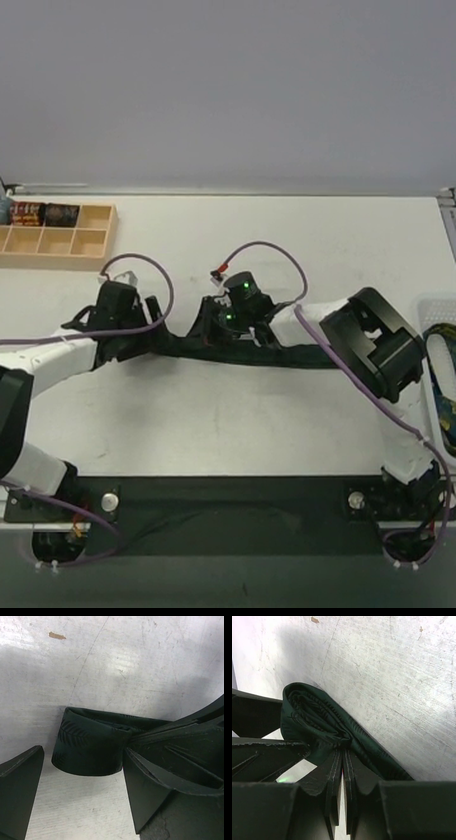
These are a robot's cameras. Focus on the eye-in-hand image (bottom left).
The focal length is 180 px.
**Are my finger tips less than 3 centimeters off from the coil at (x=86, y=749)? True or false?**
True.

